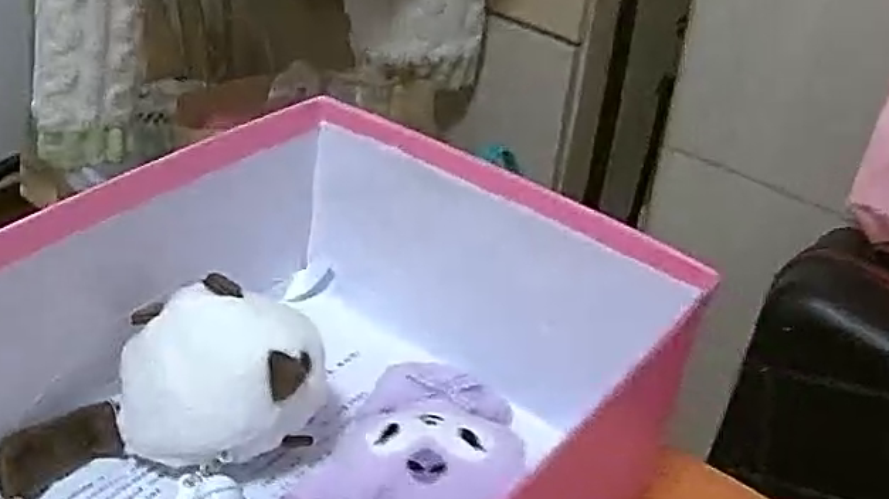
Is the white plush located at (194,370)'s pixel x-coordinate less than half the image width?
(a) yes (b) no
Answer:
(a) yes
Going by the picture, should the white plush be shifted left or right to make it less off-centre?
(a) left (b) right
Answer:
(b) right
